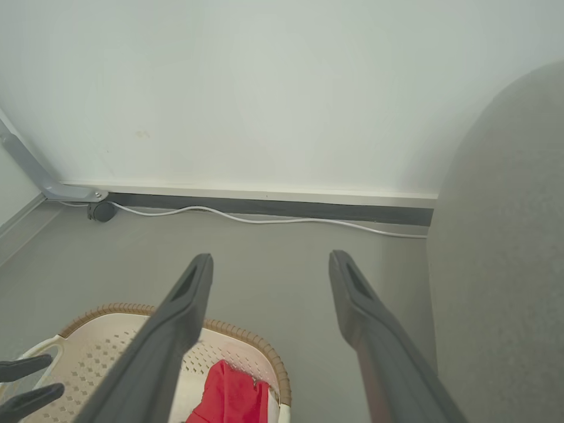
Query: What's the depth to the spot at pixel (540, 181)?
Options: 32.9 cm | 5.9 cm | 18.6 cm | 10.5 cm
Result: 18.6 cm
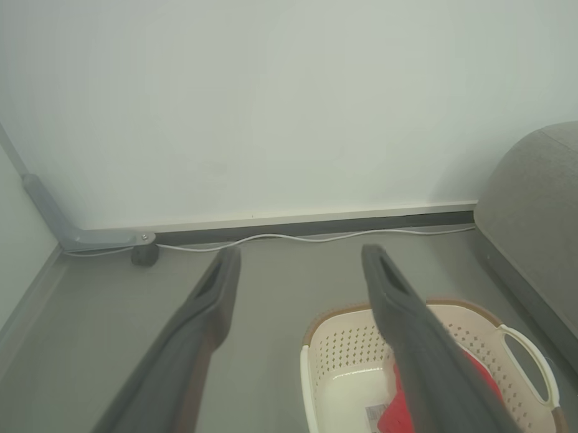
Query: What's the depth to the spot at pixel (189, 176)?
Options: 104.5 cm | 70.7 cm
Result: 70.7 cm
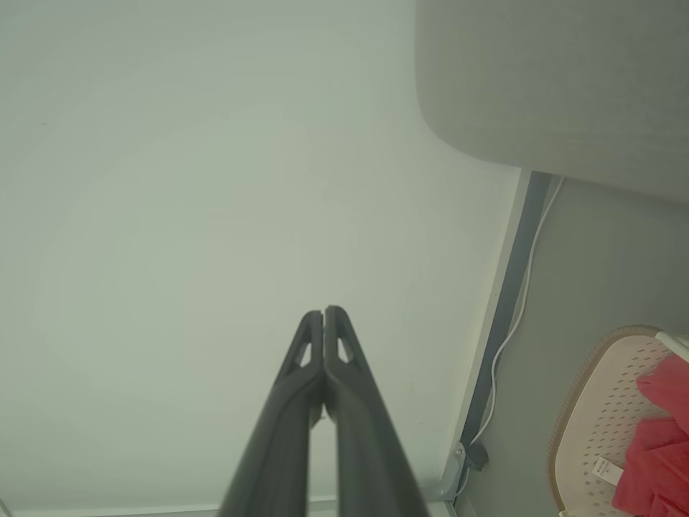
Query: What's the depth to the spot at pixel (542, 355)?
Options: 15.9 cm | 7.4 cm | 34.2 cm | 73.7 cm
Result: 73.7 cm
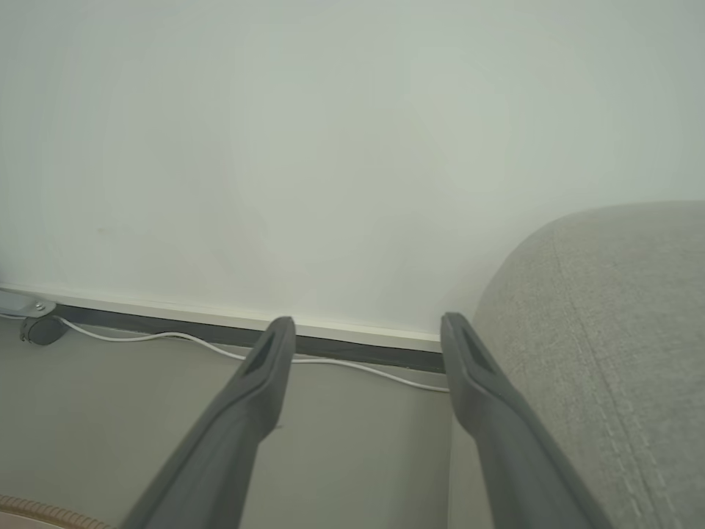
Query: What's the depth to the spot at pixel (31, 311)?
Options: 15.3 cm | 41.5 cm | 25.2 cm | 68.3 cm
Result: 68.3 cm
